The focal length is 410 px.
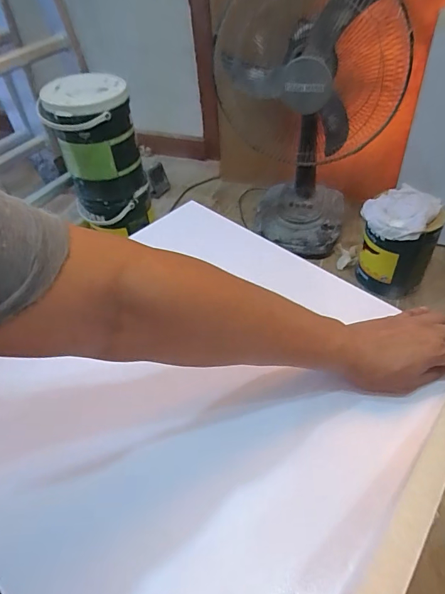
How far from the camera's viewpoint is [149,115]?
5.089 feet

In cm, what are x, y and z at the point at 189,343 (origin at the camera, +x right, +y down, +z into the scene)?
(-2.4, 3.4, 29.8)

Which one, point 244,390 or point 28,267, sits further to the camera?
point 244,390

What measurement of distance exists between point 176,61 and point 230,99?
60.1 cm

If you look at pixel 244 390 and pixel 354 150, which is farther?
pixel 354 150

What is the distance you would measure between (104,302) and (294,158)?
852 mm

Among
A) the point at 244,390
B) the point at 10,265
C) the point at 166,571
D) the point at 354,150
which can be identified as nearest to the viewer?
the point at 10,265

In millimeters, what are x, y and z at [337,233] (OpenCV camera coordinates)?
(324, -178, 1111)

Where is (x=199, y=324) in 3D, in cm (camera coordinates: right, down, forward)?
(-1.6, 1.9, 28.8)

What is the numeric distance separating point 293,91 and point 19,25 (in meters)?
0.697

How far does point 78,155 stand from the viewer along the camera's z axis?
92.1 cm

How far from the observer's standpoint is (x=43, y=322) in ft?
0.770

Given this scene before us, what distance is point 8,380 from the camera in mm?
469

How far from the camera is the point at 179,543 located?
345mm

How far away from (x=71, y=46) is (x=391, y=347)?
38.51 inches

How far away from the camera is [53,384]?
1.509 feet

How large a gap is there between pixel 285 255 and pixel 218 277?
0.305 meters

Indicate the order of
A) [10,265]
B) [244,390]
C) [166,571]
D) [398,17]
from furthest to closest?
[398,17]
[244,390]
[166,571]
[10,265]

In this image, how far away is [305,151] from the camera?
95.8cm

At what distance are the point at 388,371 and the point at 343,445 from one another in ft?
0.276

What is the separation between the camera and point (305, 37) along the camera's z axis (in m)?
0.849

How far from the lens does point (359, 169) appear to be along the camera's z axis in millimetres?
1228

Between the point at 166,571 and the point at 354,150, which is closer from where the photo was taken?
the point at 166,571
